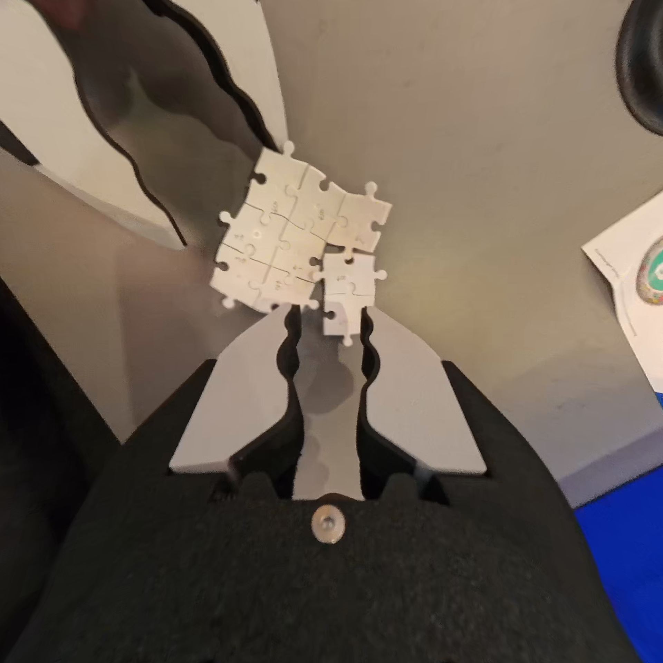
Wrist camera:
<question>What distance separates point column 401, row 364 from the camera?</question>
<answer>0.091 metres</answer>
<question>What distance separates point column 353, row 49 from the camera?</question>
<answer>0.150 metres</answer>
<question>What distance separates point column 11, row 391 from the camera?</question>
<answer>0.156 metres</answer>
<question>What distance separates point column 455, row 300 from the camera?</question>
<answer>0.176 metres</answer>
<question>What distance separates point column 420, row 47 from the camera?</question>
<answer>0.152 metres</answer>
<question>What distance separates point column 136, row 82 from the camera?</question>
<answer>0.147 metres</answer>
